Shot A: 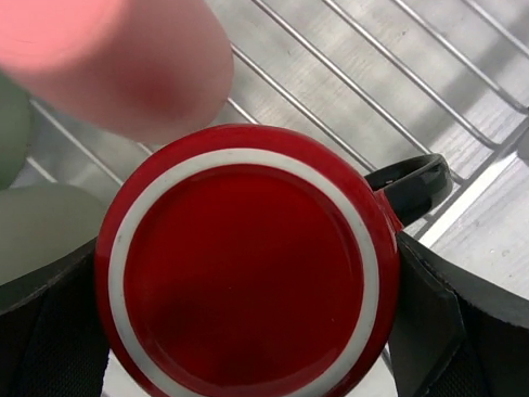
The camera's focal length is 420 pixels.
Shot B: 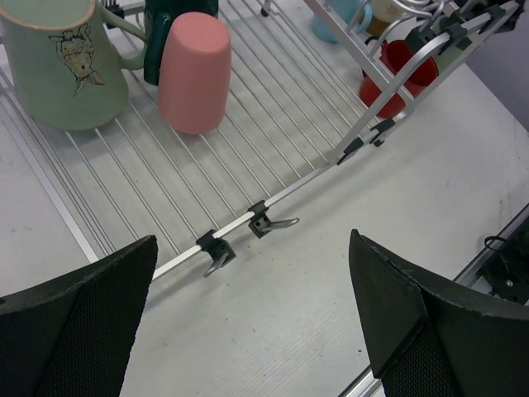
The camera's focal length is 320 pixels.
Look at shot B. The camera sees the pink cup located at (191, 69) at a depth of 11.6 inches.
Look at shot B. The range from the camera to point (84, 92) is 11.8 inches.
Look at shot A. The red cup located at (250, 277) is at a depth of 4.5 inches.
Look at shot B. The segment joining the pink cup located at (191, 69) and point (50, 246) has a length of 9.0 inches.
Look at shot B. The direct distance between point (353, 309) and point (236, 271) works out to 5.9 inches.
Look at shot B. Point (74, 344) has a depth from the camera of 3.4 inches.
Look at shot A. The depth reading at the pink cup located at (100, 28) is 4.3 inches.
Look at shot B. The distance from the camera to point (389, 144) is 20.2 inches.
